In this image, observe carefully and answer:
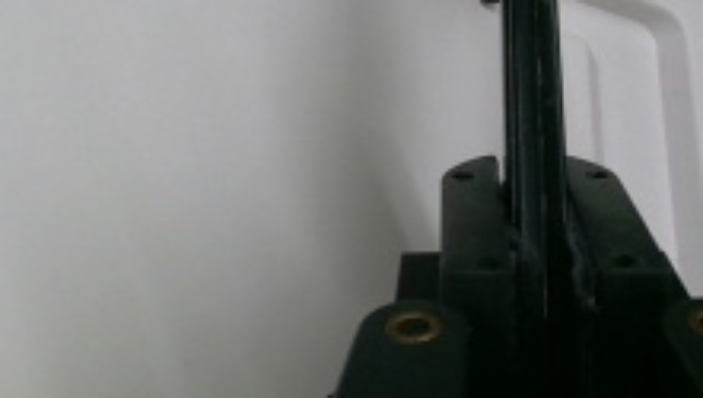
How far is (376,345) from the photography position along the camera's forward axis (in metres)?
0.070

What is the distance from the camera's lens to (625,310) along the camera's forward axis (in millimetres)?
74

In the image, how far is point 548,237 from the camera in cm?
8.7

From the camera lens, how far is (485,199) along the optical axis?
95mm

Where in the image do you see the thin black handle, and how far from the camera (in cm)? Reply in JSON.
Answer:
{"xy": [526, 71], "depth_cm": 9.3}

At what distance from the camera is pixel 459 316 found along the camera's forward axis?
0.073 metres

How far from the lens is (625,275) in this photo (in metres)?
0.074

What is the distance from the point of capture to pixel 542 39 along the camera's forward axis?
0.311 ft

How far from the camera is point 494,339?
7.8 cm
